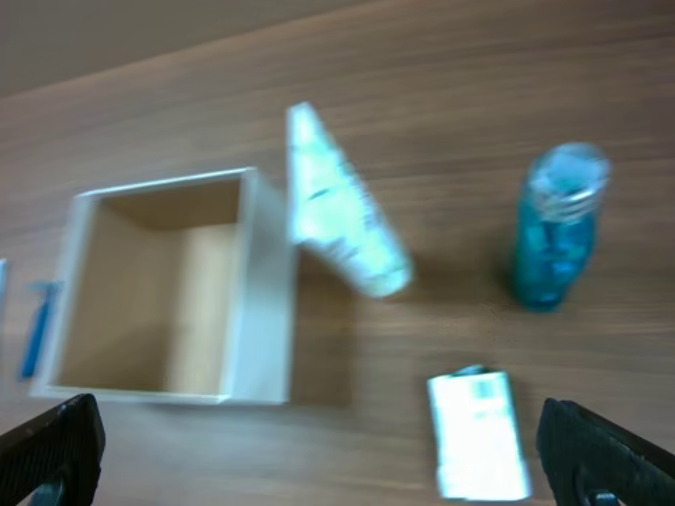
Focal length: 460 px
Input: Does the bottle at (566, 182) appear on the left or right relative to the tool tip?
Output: right
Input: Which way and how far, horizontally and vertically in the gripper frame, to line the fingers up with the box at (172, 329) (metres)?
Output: Move the gripper 0.168 m to the left and 0.200 m down.
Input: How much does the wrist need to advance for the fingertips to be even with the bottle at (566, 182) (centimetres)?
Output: Close to 14.3 cm.
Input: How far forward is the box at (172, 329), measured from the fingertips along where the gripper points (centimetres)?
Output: 32.4 cm along the approach axis.
